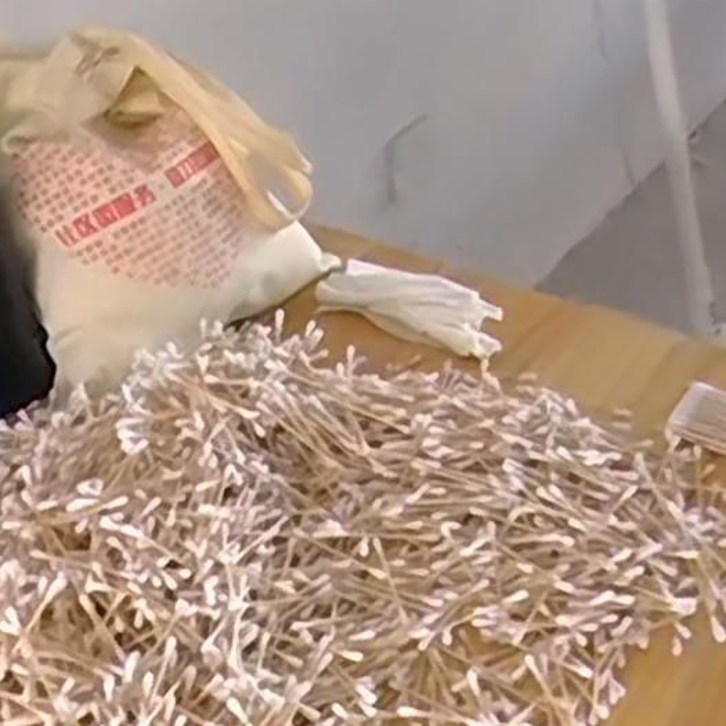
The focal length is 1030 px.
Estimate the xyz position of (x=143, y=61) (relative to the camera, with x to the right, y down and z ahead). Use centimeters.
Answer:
(-17.0, -23.2, 81.1)

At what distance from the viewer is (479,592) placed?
0.623 metres

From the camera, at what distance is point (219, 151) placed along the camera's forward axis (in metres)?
0.842

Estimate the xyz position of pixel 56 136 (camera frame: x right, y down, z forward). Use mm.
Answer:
(-229, -168, 780)

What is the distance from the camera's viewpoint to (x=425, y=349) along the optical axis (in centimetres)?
83.7

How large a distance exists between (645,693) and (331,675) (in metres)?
0.181

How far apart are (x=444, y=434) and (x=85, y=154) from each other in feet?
1.101

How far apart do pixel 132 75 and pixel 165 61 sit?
0.116ft

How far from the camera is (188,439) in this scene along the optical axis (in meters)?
0.677

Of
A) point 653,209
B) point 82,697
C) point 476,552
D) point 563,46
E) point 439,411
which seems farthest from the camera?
point 653,209

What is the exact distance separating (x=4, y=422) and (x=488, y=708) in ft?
1.356

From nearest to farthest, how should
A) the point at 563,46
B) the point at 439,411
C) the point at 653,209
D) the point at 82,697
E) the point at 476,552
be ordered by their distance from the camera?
the point at 82,697 < the point at 476,552 < the point at 439,411 < the point at 563,46 < the point at 653,209

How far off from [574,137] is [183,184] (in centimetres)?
95.5

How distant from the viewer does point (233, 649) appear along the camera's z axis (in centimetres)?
57.6

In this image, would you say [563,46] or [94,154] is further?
[563,46]

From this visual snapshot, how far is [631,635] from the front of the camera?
0.603 metres

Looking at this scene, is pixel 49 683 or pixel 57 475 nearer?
pixel 49 683

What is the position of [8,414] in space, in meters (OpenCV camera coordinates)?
(-0.269, 0.039, 0.781)

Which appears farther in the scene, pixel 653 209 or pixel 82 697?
pixel 653 209

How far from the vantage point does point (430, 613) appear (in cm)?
61.0

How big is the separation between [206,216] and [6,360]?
0.190 m

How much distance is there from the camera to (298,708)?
0.557m

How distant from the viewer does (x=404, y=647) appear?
0.600 metres
